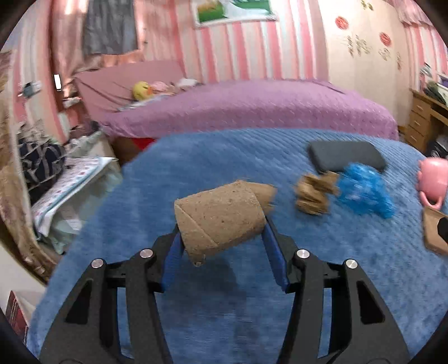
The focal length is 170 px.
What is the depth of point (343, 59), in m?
1.38
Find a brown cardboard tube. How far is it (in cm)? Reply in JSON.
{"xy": [221, 216], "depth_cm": 10.8}
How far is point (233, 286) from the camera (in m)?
0.13
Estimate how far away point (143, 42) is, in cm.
148.6
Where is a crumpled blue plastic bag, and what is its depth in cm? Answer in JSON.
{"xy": [364, 193], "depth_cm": 15.1}
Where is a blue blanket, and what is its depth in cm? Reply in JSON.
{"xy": [224, 308], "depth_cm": 11.5}
